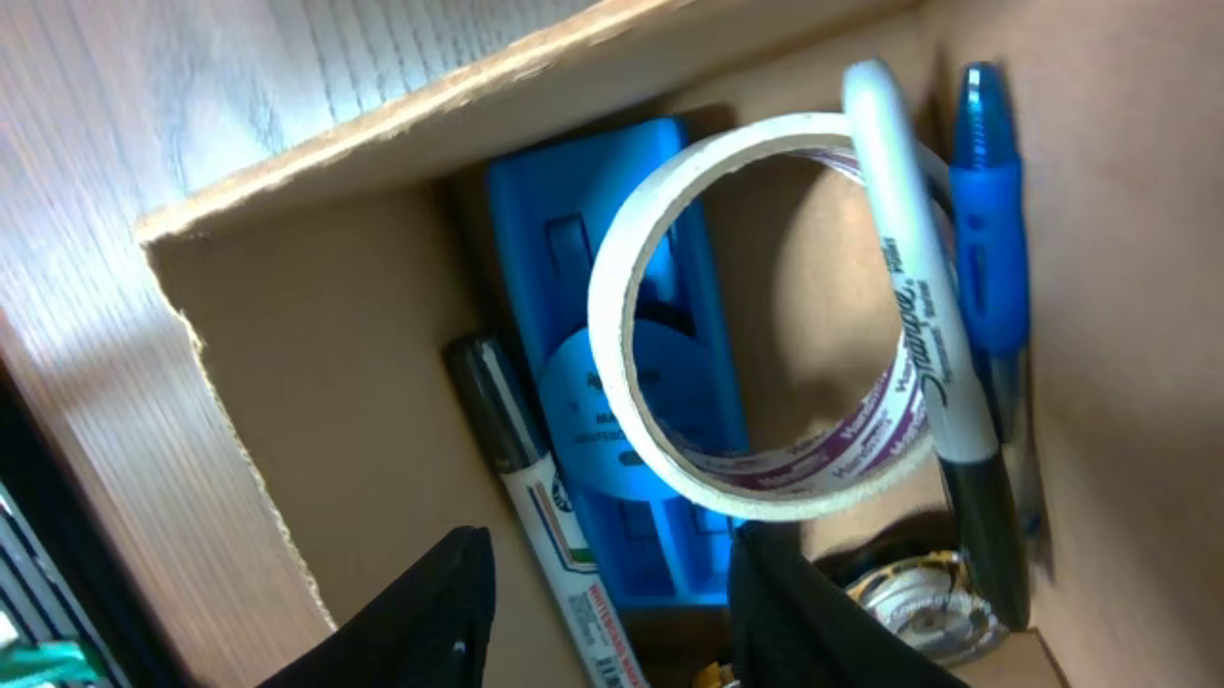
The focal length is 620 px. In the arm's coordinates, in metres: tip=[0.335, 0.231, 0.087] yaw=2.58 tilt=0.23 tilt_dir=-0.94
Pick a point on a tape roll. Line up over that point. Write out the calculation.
Tape roll: pixel (792, 484)
Where the gripper would land: (649, 435)
Error right in the image ≈ 0.032 m
Error up in the image ≈ -0.017 m
Image right, in the arm's axes = (cos(yaw), sin(yaw)) = (cos(2.58), sin(2.58)) = (-0.846, 0.533)
Image up, in the arm's axes = (-sin(yaw), cos(yaw)) = (-0.533, -0.846)
Move = error right × image right + error up × image up = 0.032 × (-0.846, 0.533) + (-0.017) × (-0.533, -0.846) = (-0.018, 0.031) m
Goal = tip + move = (0.335, 0.231) + (-0.018, 0.031) = (0.317, 0.262) m
Length of the move = √((-0.018)² + 0.031²) = 0.036 m
Already lined up (within 0.02 m)? 0.036 ≥ 0.02, so no
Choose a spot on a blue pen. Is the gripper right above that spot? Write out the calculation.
Blue pen: pixel (991, 255)
Where the gripper would land: (649, 435)
Error right in the image ≈ 0.063 m
Error up in the image ≈ 0.041 m
Image right, in the arm's axes = (cos(yaw), sin(yaw)) = (cos(2.58), sin(2.58)) = (-0.846, 0.533)
Image up, in the arm's axes = (-sin(yaw), cos(yaw)) = (-0.533, -0.846)
Move = error right × image right + error up × image up = 0.063 × (-0.846, 0.533) + 0.041 × (-0.533, -0.846) = (-0.075, -0.001) m
Goal = tip + move = (0.335, 0.231) + (-0.075, -0.001) = (0.260, 0.230) m
Length of the move = √((-0.075)² + (-0.001)²) = 0.075 m
Lined up (within 0.02 m)? 0.075 ≥ 0.02, so no
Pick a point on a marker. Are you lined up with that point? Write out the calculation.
Marker: pixel (959, 411)
Where the gripper would land: (649, 435)
Error right in the image ≈ 0.065 m
Error up in the image ≈ 0.006 m
Image right, in the arm's axes = (cos(yaw), sin(yaw)) = (cos(2.58), sin(2.58)) = (-0.846, 0.533)
Image up, in the arm's axes = (-sin(yaw), cos(yaw)) = (-0.533, -0.846)
Move = error right × image right + error up × image up = 0.065 × (-0.846, 0.533) + 0.006 × (-0.533, -0.846) = (-0.058, 0.030) m
Goal = tip + move = (0.335, 0.231) + (-0.058, 0.030) = (0.277, 0.261) m
Length of the move = √((-0.058)² + 0.030²) = 0.065 m
Lined up (within 0.02 m)? 0.065 ≥ 0.02, so no
